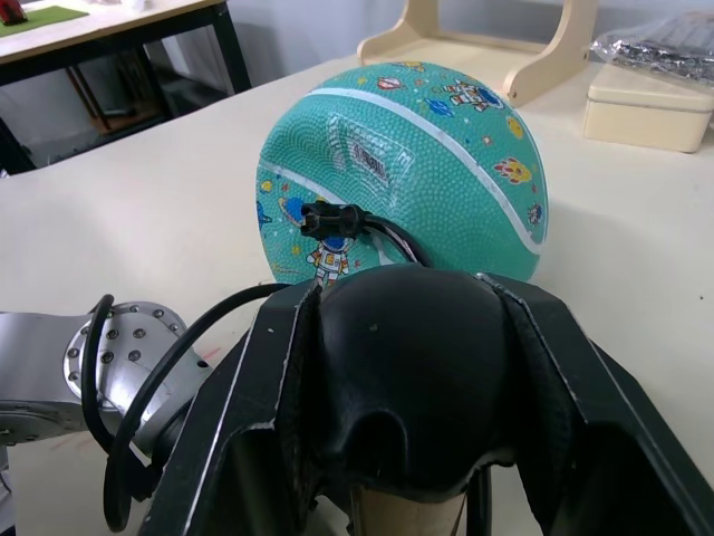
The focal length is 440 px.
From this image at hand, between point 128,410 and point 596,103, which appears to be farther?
point 596,103

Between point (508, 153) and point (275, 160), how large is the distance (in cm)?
13.5

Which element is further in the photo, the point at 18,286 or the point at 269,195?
the point at 18,286

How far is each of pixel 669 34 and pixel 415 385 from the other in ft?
2.030

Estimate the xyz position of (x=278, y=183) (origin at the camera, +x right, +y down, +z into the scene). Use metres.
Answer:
(-0.048, -0.049, 0.269)

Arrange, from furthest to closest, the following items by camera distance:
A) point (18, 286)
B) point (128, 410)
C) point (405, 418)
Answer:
point (18, 286), point (128, 410), point (405, 418)

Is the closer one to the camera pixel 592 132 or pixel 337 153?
pixel 337 153

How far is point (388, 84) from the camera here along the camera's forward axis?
22.4 centimetres

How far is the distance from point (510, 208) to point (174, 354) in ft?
0.577

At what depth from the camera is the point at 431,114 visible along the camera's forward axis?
0.212m

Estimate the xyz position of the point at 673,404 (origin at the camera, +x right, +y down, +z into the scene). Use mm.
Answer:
(182, 81, 245)

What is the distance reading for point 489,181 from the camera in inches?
8.50

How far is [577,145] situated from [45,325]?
0.500 m

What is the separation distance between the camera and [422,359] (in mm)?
66

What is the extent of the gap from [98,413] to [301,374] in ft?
0.597

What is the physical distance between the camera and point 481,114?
0.225 meters

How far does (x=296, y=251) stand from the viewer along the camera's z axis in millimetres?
265

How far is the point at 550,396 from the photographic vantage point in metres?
0.062

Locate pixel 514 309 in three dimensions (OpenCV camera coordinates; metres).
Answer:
(0.028, 0.008, 0.076)

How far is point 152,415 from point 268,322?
6.49 inches

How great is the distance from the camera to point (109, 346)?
0.717ft

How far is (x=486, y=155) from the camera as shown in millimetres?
217

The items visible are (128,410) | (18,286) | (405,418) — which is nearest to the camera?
(405,418)
